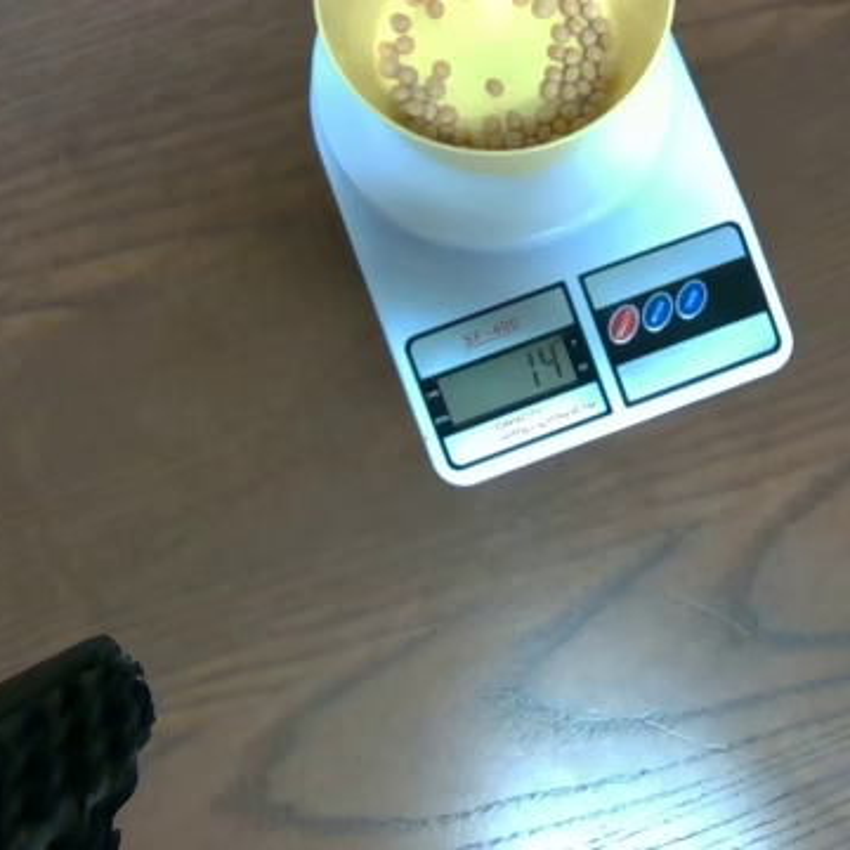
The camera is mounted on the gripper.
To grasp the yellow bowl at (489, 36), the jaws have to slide left.
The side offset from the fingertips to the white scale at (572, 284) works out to 22mm right.
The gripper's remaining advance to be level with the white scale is 226mm.
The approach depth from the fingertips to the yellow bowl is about 258mm.
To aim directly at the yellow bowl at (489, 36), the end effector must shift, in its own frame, up.
